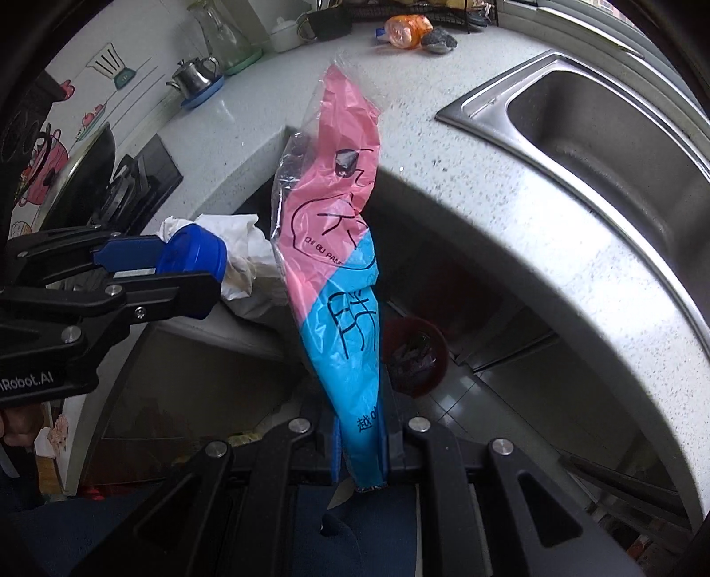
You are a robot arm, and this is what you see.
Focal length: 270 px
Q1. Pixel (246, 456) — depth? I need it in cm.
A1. 6.9 cm

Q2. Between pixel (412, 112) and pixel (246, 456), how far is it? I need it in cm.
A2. 30.4 cm

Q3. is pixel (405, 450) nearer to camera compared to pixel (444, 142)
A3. yes

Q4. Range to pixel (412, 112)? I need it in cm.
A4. 22.2 cm

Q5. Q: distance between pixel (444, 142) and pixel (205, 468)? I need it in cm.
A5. 26.7 cm

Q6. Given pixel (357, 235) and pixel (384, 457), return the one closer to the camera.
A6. pixel (384, 457)

